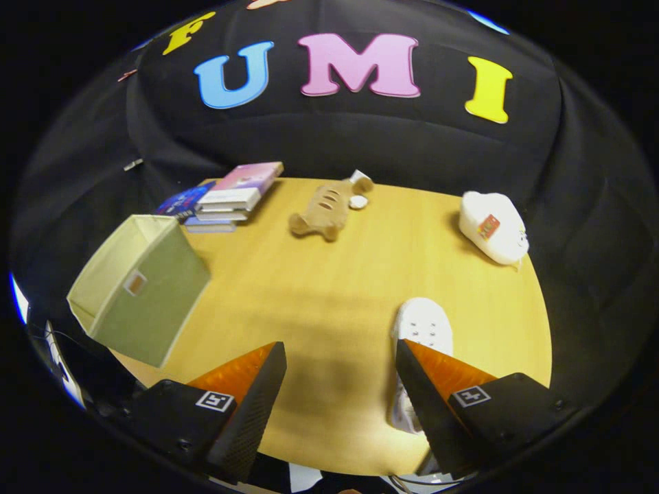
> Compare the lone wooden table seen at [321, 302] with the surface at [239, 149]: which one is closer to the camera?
lone wooden table seen at [321, 302]
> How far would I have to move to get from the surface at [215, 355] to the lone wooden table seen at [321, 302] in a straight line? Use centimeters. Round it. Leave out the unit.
22
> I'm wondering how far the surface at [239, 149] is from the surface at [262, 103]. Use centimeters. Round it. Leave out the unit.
24
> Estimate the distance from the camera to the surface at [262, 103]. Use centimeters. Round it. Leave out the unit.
59
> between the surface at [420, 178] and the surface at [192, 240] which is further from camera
surface at [420, 178]
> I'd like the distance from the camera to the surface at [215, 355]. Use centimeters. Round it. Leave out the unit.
30
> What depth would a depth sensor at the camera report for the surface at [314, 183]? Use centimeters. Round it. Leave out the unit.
75
